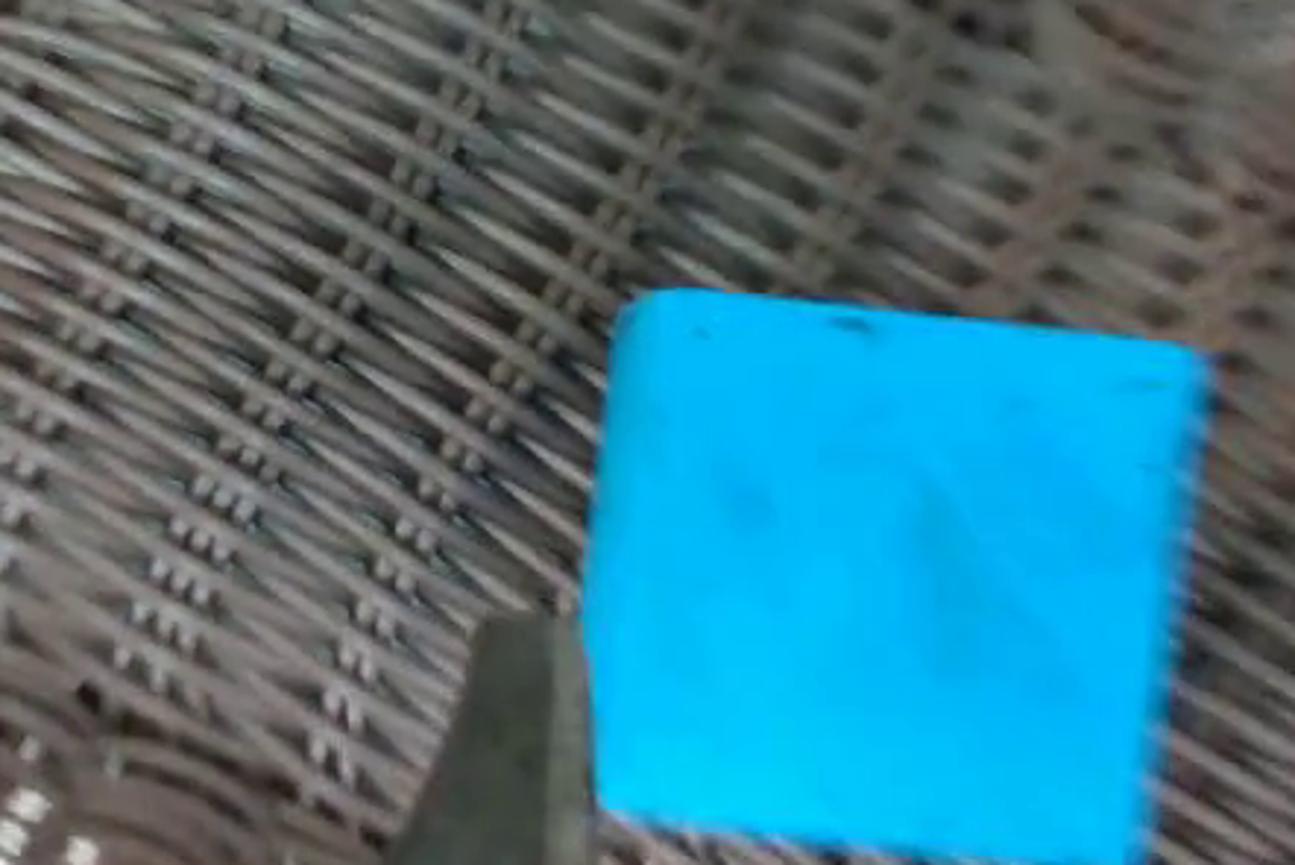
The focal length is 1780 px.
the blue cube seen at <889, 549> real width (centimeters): 5.2
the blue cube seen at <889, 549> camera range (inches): 6.4
